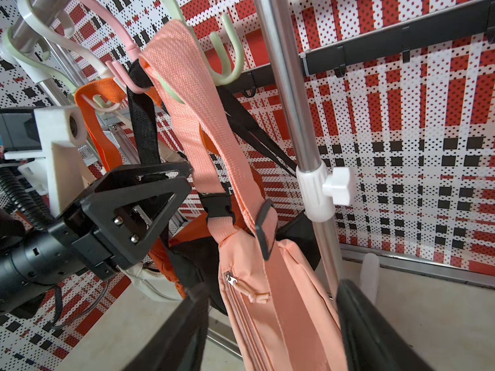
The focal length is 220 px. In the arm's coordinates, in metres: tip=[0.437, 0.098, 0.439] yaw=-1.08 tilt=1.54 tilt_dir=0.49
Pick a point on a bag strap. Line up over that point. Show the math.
Bag strap: pixel (179, 66)
Where the gripper would land: below the picture
Offset right in the picture: about -0.046 m
Offset up in the picture: about 0.128 m
Picture right, in the arm's axes = (cos(yaw), sin(yaw)) = (cos(-1.08), sin(-1.08)) = (0.471, -0.882)
Picture up, in the arm's axes = (-sin(yaw), cos(yaw)) = (0.882, 0.471)
Move = offset right * picture right + offset up * picture up = -0.046 * (0.471, -0.882) + 0.128 * (0.882, 0.471) = (0.091, 0.101) m
Target = tip + move = (0.437, 0.098) + (0.091, 0.101) = (0.528, 0.199) m
Distance to move = sqrt(0.091^2 + 0.101^2) = 0.136 m
Already lined up (within 0.02 m)? 0.136 >= 0.02, so no
